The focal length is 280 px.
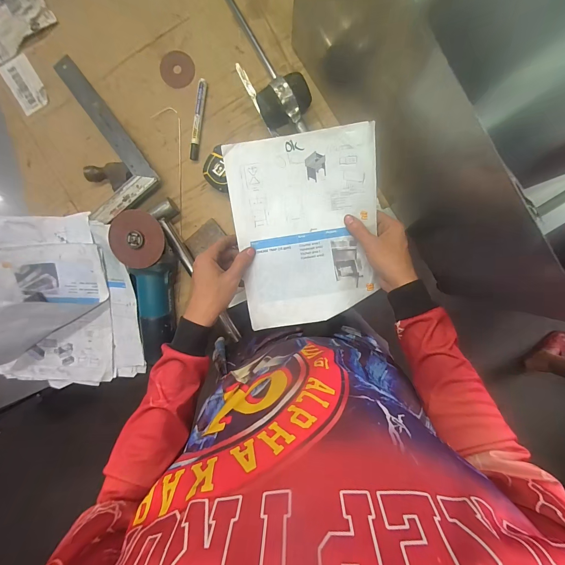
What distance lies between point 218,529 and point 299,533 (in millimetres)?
46

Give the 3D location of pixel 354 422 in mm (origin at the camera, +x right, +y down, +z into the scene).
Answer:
(57, 110, 221)

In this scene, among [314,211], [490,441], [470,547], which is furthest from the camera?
[314,211]

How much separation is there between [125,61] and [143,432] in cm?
63.3

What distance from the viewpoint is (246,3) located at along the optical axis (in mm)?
503

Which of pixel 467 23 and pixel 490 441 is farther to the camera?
pixel 467 23

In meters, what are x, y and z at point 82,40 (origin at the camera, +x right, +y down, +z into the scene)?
(-0.369, -0.446, 0.518)

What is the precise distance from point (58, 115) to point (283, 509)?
0.73 m

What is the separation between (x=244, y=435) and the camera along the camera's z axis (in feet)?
0.73

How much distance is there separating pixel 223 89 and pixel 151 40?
159 millimetres

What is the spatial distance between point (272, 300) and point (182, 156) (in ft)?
1.13

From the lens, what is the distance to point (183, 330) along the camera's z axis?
38.0cm

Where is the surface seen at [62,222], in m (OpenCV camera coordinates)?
(-0.423, -0.115, 0.541)

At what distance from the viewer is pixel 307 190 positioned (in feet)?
1.39

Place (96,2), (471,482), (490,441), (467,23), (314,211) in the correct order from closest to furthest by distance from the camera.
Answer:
(471,482) < (490,441) < (314,211) < (96,2) < (467,23)

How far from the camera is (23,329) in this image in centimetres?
51.6

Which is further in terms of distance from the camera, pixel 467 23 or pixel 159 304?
pixel 467 23

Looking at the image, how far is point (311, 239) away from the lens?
1.427 ft

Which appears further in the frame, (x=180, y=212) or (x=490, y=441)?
(x=180, y=212)

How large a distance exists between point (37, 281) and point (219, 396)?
1.603 ft

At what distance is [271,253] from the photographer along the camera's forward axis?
434 mm

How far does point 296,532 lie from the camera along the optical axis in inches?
5.87

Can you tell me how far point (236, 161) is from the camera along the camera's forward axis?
1.332 ft
